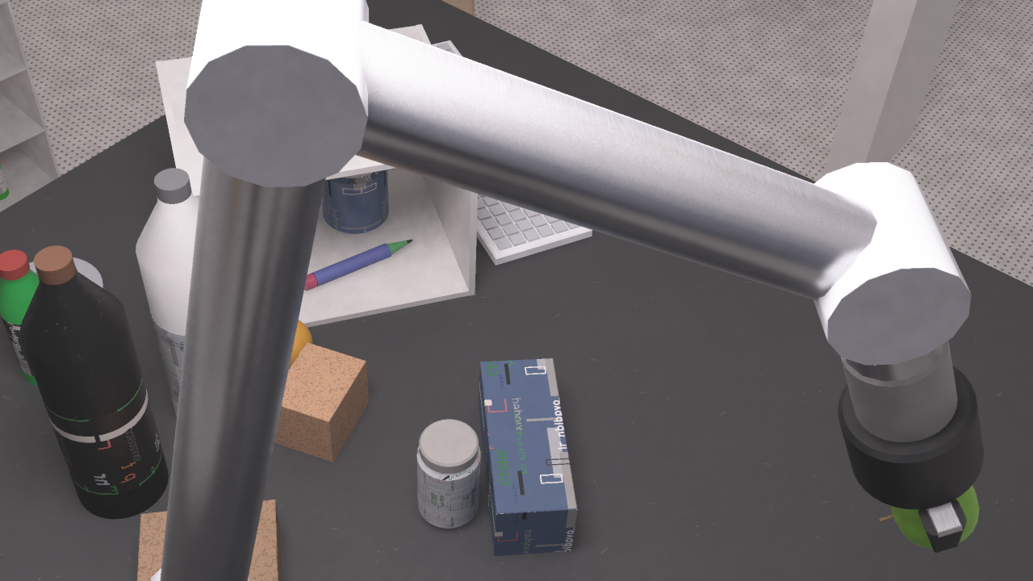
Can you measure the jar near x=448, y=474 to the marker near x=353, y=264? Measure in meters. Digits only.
0.37
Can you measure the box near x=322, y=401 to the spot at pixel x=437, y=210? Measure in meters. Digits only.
0.37
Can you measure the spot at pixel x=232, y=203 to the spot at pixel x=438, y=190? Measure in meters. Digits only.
0.90
